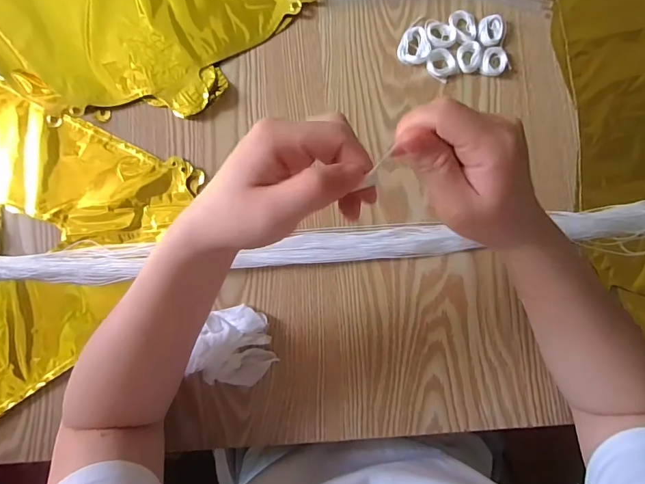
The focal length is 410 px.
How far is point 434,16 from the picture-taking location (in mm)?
413

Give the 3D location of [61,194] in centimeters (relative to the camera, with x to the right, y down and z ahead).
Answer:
(-24.8, -4.5, 39.6)

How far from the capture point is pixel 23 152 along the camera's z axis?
15.94 inches

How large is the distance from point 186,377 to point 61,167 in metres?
0.234

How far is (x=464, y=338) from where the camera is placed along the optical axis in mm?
383

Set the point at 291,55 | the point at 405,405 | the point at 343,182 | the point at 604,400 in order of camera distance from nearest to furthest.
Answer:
1. the point at 343,182
2. the point at 604,400
3. the point at 405,405
4. the point at 291,55

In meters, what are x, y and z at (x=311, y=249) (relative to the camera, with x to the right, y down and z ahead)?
(-0.010, 0.007, 0.383)

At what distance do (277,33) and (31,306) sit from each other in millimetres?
357

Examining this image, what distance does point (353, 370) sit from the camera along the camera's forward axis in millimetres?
381

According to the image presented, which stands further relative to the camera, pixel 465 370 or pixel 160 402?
pixel 465 370

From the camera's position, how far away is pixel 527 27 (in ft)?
1.349

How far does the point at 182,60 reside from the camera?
1.345 ft

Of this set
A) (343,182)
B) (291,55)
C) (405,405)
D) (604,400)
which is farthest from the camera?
(291,55)

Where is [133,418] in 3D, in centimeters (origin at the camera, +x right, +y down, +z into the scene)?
(-14.1, 13.2, 30.6)

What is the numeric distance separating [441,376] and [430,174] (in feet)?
0.775

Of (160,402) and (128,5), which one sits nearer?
(160,402)

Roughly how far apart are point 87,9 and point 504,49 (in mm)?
419

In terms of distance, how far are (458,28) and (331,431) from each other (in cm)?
40.9

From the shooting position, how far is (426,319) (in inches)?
15.13

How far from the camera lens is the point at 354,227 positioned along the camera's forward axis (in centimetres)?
39.2

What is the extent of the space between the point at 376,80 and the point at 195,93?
17.8cm

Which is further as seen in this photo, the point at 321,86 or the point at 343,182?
the point at 321,86

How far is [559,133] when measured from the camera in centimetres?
40.1
